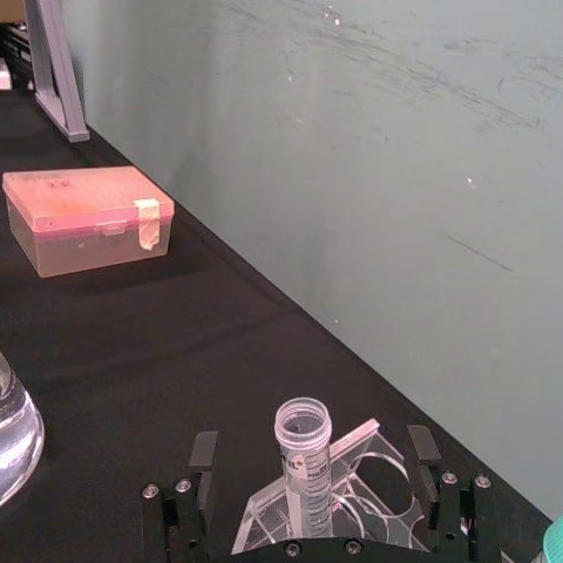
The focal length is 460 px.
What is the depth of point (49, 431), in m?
0.259
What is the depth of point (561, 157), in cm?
54.7
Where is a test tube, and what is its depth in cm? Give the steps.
Location: (303, 421)
Edge pixels: (283, 468), (329, 467)
Size in pixels = sqrt((329 - 283)**2 + (468 - 467)**2) = 46 px
Real size ~ 1.5 cm
Distance from the camera = focal length * real size / size in pixels = 460 * 1.5 / 46 = 15.0 cm
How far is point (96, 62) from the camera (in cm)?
137.1
